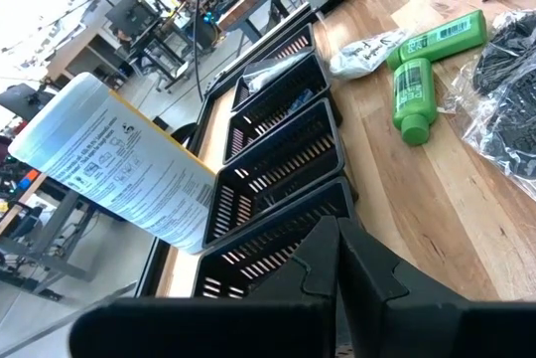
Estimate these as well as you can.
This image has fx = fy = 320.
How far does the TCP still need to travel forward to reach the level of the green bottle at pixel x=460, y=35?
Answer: 0.240m
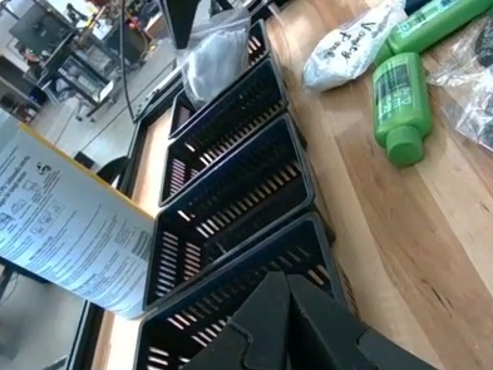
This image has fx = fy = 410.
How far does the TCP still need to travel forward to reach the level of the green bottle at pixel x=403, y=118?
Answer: 0.183m
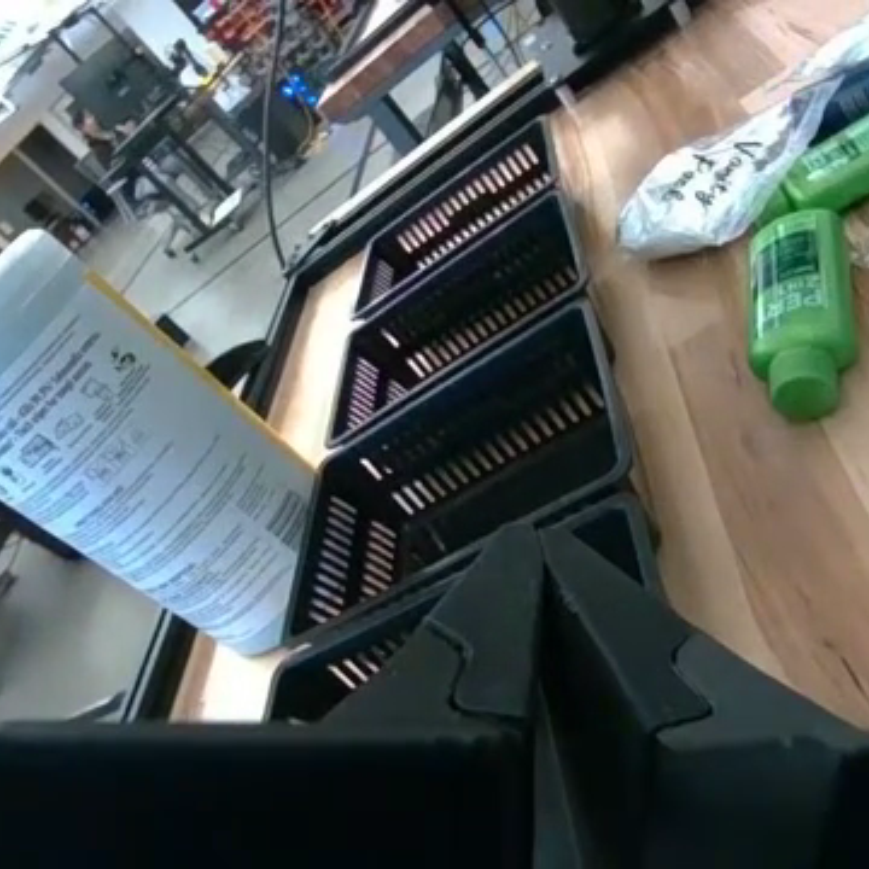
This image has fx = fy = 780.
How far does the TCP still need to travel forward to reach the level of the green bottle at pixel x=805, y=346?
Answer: 0.176m
